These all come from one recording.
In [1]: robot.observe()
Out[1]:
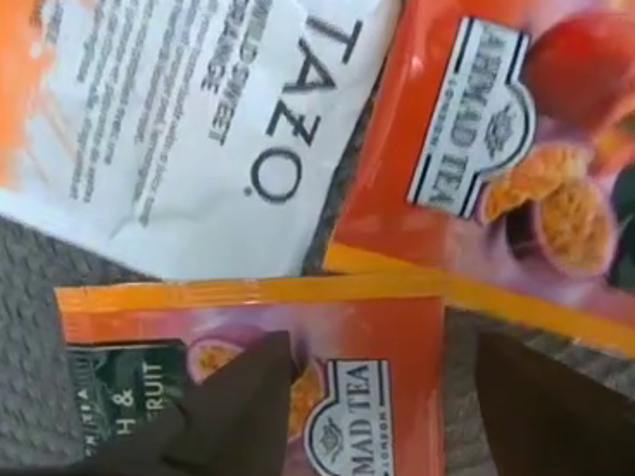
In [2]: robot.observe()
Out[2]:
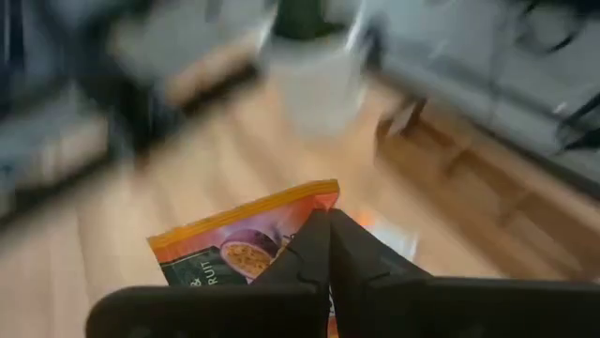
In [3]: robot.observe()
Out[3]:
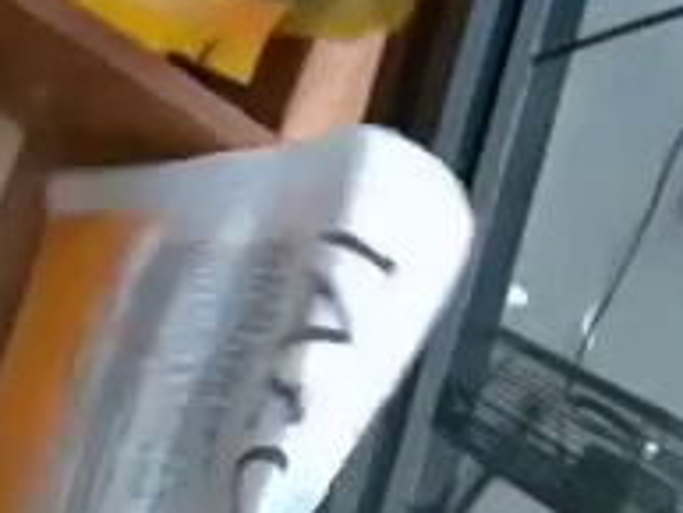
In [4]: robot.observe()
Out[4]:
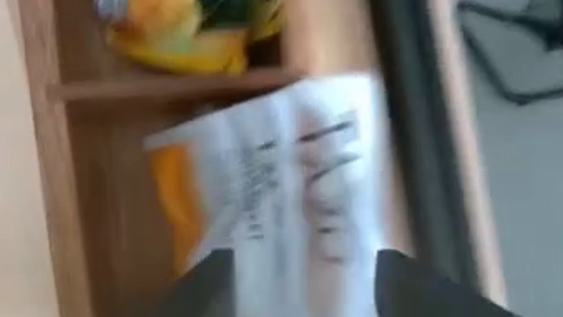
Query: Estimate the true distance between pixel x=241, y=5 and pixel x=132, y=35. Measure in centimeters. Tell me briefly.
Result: Around 4.5 cm.
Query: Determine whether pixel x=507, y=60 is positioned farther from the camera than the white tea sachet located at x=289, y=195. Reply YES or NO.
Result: YES
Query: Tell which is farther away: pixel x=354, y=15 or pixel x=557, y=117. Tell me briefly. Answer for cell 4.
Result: Pixel x=557, y=117 is the farther one.
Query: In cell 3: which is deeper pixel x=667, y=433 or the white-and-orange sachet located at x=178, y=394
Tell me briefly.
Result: I think pixel x=667, y=433.
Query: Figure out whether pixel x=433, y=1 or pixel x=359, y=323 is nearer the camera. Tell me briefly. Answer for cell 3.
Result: Pixel x=359, y=323 sits closer.
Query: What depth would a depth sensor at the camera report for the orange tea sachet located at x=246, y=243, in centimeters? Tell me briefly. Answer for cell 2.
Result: I'd say 11.4 cm.
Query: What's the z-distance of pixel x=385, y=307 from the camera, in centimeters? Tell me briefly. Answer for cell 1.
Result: It's roughly 10.5 cm from the lens.
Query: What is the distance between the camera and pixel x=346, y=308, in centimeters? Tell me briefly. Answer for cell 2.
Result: 7.7 cm.
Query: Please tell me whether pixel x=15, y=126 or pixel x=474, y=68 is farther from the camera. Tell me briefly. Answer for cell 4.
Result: Pixel x=474, y=68 lies farther out.
